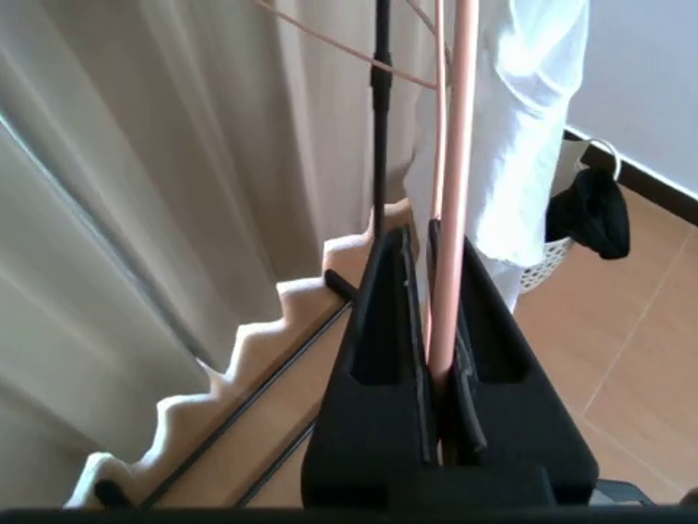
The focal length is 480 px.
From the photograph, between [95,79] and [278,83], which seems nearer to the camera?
[95,79]

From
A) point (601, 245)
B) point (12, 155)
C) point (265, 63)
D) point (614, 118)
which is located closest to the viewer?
point (12, 155)

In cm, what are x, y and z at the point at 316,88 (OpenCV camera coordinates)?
(-6.7, -36.7, 101.3)

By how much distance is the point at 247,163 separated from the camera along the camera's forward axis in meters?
0.983

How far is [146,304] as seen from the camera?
87.9cm

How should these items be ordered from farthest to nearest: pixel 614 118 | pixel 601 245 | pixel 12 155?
pixel 614 118 > pixel 601 245 > pixel 12 155

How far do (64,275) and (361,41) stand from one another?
67.7 cm

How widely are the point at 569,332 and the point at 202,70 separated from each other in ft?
3.751

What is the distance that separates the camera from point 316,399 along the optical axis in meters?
1.255

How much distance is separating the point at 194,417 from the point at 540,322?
986mm

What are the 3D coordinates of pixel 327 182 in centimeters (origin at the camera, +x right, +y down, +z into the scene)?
(-5.3, -20.8, 126.6)

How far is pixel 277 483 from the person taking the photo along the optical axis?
1152mm

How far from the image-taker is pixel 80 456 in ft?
3.610

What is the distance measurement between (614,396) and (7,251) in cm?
134.0

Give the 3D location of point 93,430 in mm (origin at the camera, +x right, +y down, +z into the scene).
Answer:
(-497, 330, 960)

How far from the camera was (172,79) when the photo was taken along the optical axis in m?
0.662

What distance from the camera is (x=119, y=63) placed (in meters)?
0.629

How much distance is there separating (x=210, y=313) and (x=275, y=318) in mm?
254

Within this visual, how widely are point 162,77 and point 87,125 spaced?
0.114 m

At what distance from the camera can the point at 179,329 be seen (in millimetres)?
1013

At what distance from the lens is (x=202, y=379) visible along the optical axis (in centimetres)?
121.4

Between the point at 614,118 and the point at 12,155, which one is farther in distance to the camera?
the point at 614,118

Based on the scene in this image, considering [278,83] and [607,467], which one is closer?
[278,83]
